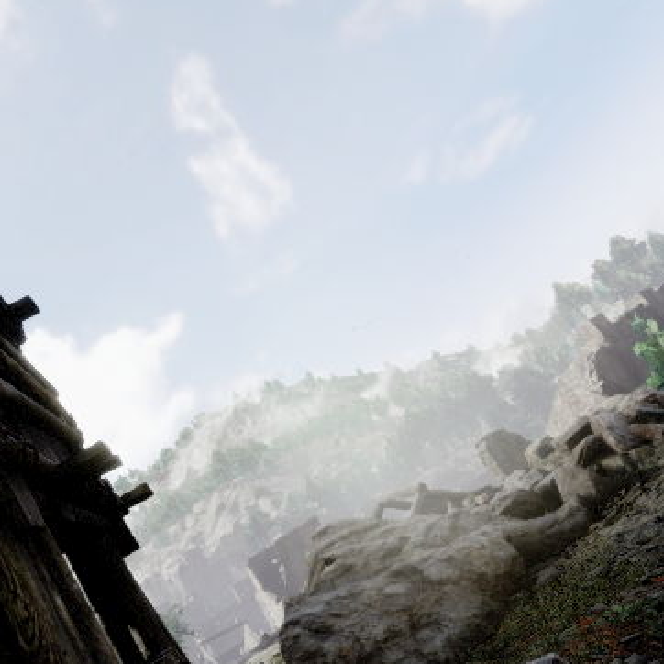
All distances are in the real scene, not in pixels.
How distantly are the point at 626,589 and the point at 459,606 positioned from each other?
1.33 m

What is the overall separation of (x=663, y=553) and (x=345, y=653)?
241cm

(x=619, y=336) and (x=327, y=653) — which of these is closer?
(x=327, y=653)

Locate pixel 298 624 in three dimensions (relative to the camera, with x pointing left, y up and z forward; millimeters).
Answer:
(301, -2548, 4877)

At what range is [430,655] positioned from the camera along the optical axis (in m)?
4.46

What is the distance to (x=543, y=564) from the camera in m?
5.82

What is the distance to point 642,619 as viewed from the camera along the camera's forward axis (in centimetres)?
345

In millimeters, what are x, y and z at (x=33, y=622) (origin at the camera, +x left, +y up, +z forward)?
(1768, -1734, 3102)

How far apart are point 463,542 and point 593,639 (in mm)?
2240

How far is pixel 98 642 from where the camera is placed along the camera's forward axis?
141 inches

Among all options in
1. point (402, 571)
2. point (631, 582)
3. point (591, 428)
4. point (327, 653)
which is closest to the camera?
point (631, 582)

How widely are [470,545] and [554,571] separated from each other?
28.0 inches

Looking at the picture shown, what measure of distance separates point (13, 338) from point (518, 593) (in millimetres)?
6604

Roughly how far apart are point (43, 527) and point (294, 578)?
43.5 meters

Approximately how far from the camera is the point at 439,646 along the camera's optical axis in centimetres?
452

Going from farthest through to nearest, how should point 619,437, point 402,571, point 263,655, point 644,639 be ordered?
point 263,655 > point 619,437 > point 402,571 > point 644,639

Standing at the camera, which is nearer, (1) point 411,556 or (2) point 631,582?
(2) point 631,582

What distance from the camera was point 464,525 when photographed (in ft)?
21.8

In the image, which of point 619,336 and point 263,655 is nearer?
point 263,655

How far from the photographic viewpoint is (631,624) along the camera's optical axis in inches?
140

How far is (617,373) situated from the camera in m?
38.8

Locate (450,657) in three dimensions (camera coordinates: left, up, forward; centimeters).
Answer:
(-88, -249, 444)

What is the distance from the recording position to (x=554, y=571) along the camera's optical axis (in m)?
5.38
